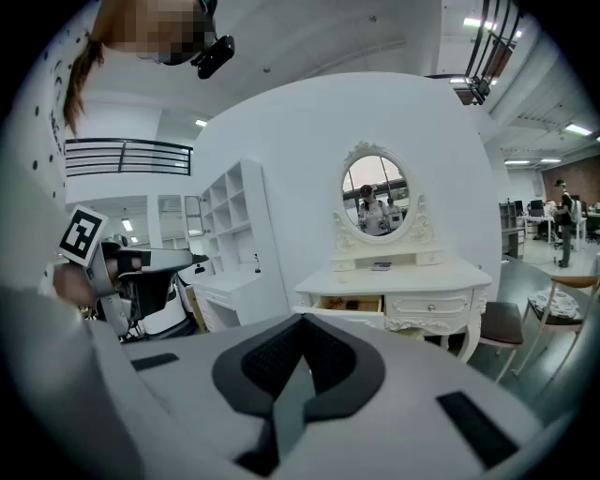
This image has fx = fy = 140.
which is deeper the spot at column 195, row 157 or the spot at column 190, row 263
The spot at column 195, row 157.
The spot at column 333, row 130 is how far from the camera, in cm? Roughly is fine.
94 cm.
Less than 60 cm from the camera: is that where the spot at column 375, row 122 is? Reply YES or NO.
NO.
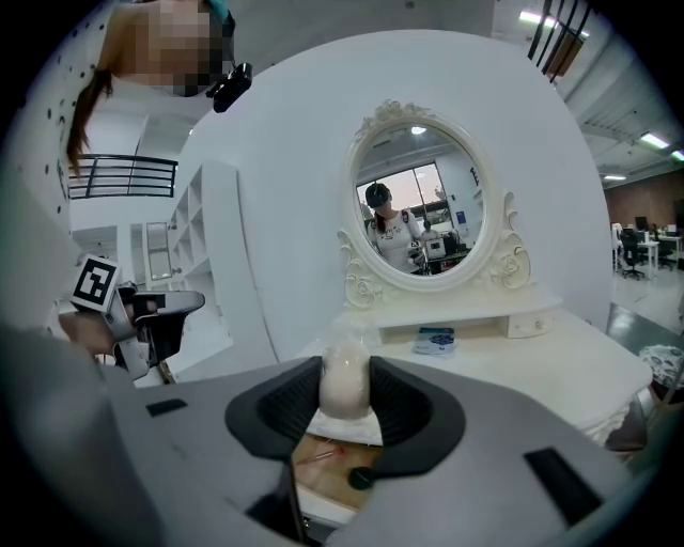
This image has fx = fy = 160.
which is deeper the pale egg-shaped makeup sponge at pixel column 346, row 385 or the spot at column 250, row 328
The spot at column 250, row 328.
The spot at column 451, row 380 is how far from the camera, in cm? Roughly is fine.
6 cm.
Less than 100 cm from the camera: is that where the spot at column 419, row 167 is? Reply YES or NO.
YES.
